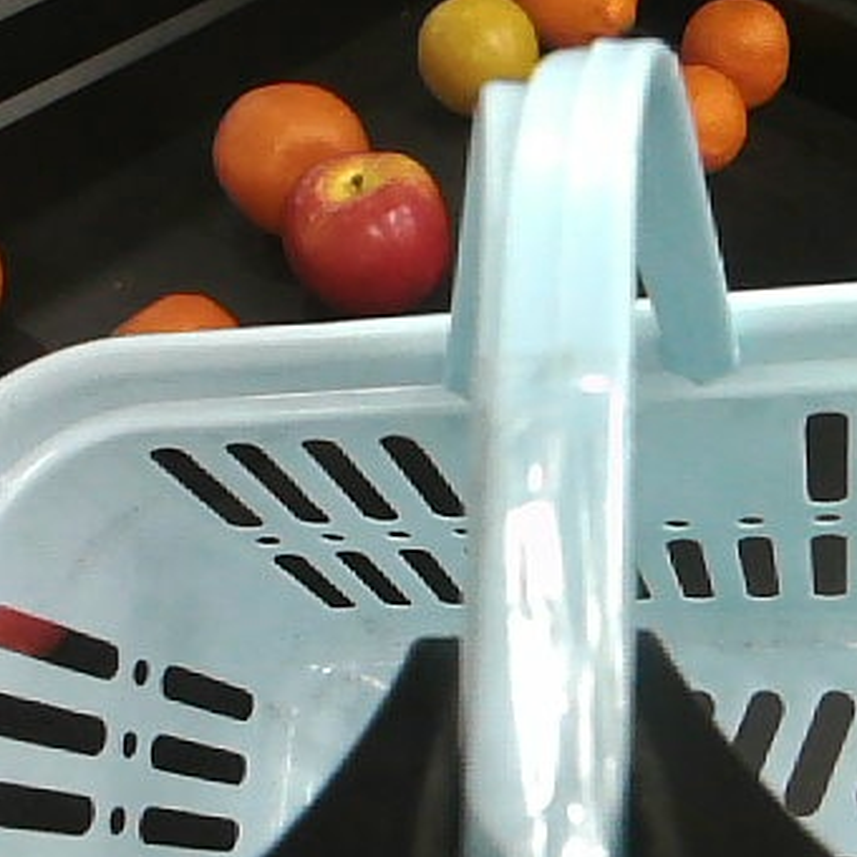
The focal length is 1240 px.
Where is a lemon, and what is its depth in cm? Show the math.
Location: (475, 41)
Edge pixels: (424, 78), (523, 13)
Size in the image = sqrt((523 - 424)^2 + (78 - 13)^2) = 118 px
Real size: about 7.8 cm
Distance from the camera = focal length * real size / size in the image = 1240 * 7.8 / 118 = 82.0 cm
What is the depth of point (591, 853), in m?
0.09
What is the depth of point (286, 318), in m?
0.73
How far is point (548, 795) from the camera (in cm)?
9.0
